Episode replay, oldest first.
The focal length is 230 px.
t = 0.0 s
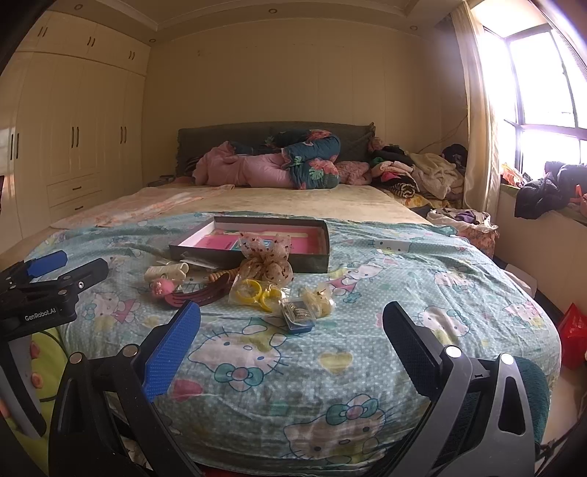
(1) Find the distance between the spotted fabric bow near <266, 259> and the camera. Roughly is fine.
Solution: The depth is 35 centimetres.
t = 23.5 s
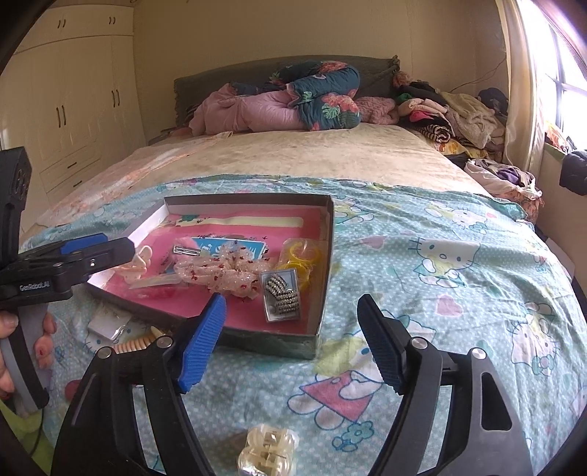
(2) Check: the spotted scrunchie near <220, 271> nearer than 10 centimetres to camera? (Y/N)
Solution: N
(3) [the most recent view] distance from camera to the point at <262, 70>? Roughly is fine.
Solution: 158 centimetres from the camera.
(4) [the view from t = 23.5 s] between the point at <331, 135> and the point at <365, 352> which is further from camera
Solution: The point at <331, 135>, it's more distant.
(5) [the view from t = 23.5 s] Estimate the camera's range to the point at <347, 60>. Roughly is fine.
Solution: It's about 146 centimetres away.
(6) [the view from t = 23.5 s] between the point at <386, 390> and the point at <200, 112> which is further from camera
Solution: Probably the point at <200, 112>.
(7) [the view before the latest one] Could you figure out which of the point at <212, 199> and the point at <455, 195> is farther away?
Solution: Looks like the point at <455, 195>.
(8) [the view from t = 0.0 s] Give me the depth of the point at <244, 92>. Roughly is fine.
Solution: That's 214 centimetres.
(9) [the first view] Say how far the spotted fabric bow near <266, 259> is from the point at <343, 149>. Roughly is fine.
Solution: I get 204 centimetres.
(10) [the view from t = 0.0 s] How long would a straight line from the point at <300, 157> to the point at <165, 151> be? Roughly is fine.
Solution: About 203 centimetres, straight-line.
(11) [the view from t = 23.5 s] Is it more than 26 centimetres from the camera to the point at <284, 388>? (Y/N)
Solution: N
